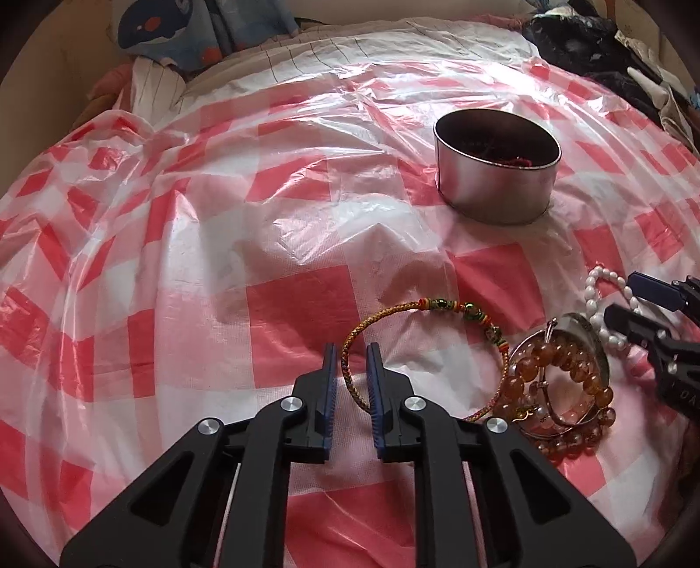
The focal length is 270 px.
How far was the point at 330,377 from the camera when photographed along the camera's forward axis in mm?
95

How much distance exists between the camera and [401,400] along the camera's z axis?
0.080 m

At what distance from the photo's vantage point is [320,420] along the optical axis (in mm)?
75

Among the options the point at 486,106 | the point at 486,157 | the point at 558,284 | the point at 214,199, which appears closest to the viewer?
the point at 558,284

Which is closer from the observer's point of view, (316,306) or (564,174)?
(316,306)

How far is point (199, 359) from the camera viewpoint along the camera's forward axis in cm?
11.5

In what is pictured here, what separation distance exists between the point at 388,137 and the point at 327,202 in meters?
0.110

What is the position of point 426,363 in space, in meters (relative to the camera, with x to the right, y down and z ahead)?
(0.036, 0.037, 0.117)

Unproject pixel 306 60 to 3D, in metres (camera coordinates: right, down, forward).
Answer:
(-0.096, -0.524, 0.462)

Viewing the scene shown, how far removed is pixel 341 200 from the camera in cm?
16.6

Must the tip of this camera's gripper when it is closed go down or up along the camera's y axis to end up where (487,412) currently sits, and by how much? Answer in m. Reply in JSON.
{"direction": "down", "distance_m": 0.023}

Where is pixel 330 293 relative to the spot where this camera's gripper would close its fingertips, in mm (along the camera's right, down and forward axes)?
(-8, -30, 1)

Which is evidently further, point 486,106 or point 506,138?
point 486,106

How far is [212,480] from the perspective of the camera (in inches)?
1.94

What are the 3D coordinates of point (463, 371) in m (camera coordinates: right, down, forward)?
(0.055, 0.041, 0.116)

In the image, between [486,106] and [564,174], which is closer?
[564,174]

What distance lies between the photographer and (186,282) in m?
0.134

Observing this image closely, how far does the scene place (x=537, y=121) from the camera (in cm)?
21.9

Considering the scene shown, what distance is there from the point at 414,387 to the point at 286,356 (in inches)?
2.37

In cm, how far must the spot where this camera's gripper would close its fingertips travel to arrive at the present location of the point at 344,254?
5.1

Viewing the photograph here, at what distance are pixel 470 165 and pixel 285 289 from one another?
13.2 cm

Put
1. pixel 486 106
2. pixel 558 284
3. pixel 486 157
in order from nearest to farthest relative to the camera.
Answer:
1. pixel 558 284
2. pixel 486 157
3. pixel 486 106

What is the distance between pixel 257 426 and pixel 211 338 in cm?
7.2

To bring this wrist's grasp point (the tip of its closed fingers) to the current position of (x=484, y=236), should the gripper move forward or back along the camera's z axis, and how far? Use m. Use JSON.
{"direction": "forward", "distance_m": 0.023}

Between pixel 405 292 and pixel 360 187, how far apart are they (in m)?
0.087

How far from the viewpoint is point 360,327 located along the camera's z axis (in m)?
0.124

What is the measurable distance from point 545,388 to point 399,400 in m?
0.080
